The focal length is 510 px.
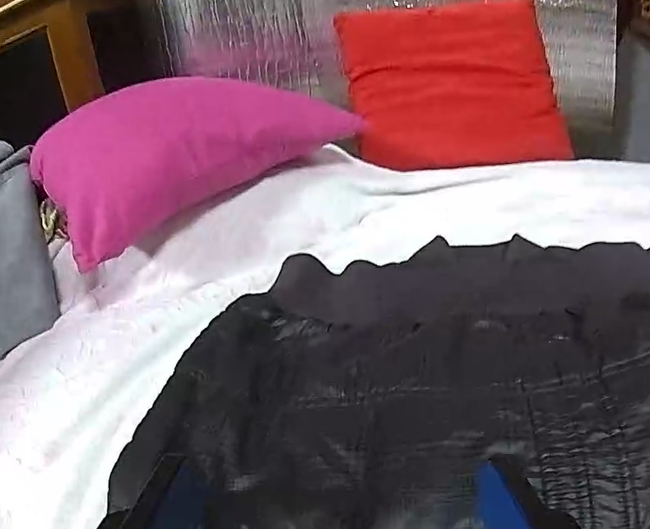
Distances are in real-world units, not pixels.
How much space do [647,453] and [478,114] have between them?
714 mm

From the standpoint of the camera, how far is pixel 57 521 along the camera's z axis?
300 mm

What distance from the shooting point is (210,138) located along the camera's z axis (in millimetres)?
559

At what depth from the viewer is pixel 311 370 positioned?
0.335 m

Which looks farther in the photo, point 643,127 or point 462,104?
point 643,127

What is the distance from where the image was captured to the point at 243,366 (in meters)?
0.356

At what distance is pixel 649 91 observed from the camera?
0.944 metres

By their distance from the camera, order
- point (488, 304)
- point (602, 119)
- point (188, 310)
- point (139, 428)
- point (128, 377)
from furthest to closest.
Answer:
point (602, 119), point (188, 310), point (128, 377), point (488, 304), point (139, 428)

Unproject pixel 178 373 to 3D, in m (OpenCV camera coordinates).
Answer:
(-0.103, 0.075, 0.337)

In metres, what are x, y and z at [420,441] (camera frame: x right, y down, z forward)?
(0.050, 0.091, 0.247)

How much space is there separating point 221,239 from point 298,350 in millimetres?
295

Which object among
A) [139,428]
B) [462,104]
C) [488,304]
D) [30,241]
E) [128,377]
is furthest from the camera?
[462,104]

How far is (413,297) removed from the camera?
40.0 cm

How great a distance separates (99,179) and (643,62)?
110.0cm

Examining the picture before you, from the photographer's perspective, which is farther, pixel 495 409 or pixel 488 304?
pixel 488 304

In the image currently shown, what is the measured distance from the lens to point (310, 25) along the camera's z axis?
0.954 m

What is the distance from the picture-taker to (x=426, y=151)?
81.5 centimetres

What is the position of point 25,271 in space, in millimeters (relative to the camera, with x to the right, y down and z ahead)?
(-388, -2, 572)

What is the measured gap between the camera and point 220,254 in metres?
0.617

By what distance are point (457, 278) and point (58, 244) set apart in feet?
1.753

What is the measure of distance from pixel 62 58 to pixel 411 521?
0.933 metres

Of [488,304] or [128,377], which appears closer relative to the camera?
[488,304]

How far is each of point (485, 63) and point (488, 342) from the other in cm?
70.3
